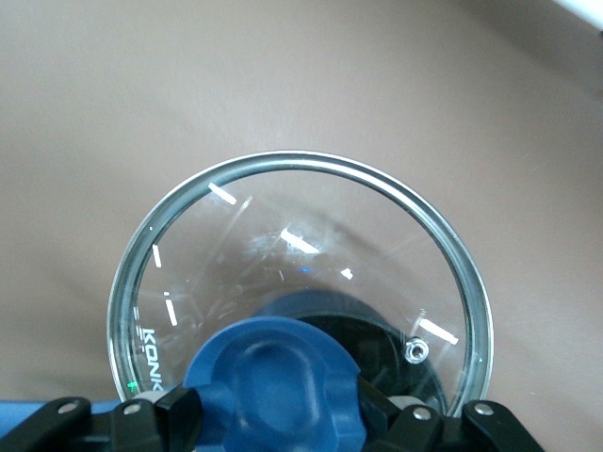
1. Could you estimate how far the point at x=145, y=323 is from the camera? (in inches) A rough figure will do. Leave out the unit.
8
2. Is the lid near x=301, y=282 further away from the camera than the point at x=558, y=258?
no
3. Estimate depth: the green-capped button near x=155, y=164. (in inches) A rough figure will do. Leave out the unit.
not in view
